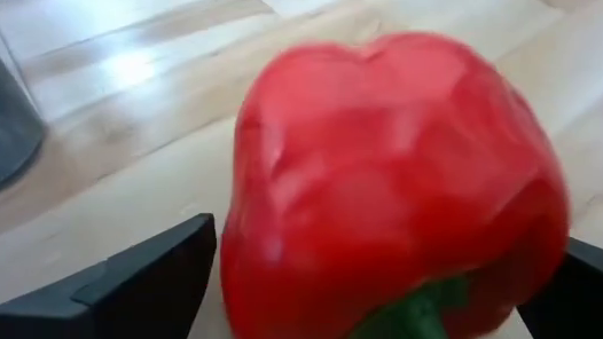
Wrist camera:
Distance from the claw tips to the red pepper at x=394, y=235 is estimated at 5.3 cm.
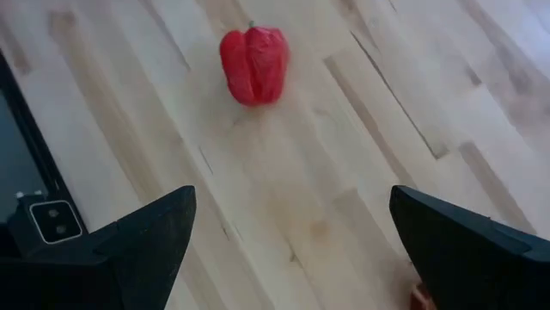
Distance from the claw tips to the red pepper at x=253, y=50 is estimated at 18.7 cm.
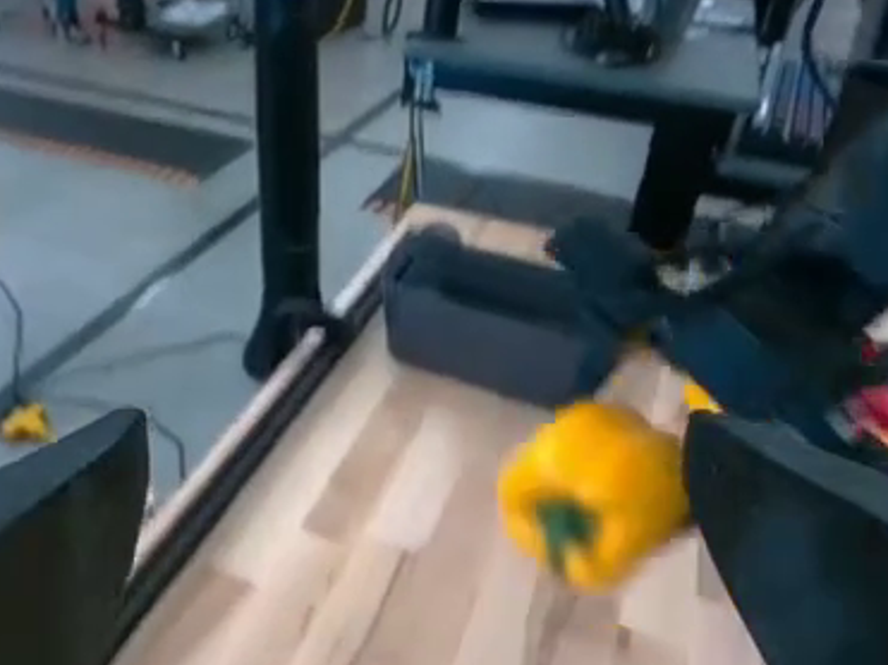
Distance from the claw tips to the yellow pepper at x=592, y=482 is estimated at 25.1 cm.
